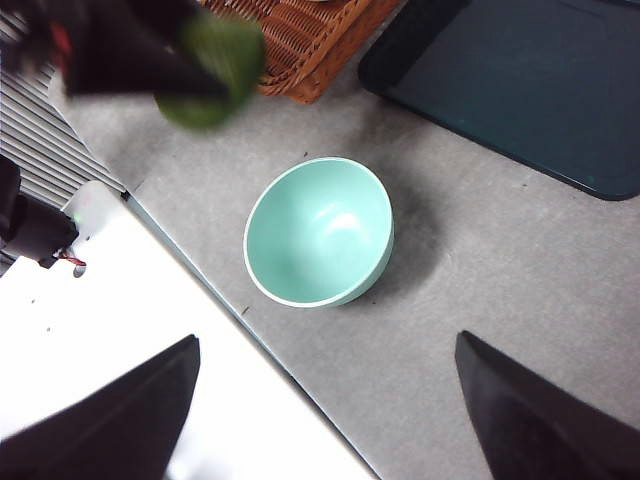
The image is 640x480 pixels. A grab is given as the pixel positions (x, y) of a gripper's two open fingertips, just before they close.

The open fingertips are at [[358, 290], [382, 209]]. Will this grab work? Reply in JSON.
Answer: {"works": false, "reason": "too_narrow"}

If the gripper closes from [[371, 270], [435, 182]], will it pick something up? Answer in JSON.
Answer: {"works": false, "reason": "slips"}

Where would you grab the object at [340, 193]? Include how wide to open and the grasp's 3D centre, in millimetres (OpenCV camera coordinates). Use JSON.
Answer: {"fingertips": [[266, 305], [323, 242]], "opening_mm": 66, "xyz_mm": [-26, 28, 351]}

